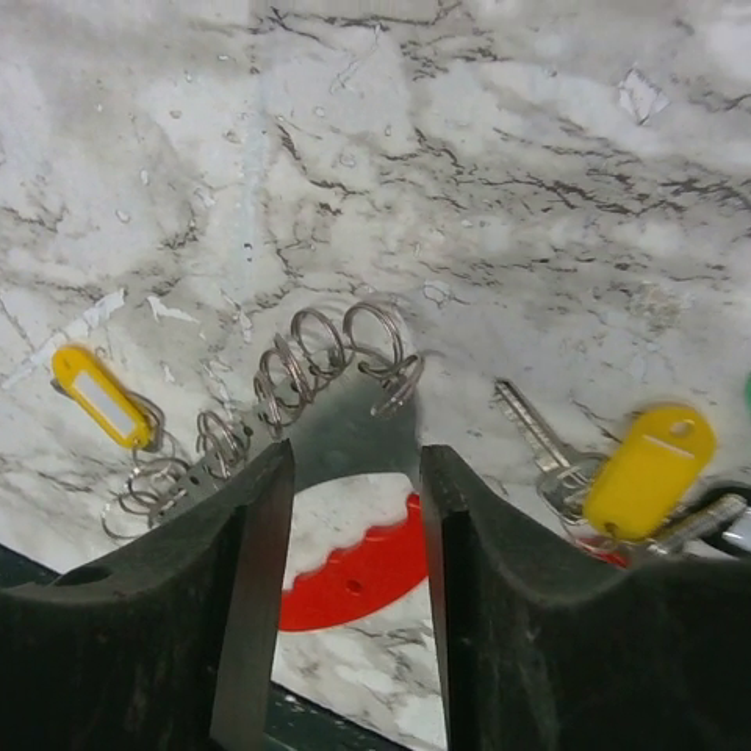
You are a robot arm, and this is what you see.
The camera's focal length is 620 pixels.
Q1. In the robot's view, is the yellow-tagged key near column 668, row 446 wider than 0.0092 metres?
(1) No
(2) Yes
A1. 2

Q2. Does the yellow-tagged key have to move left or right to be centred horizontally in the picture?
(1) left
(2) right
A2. 1

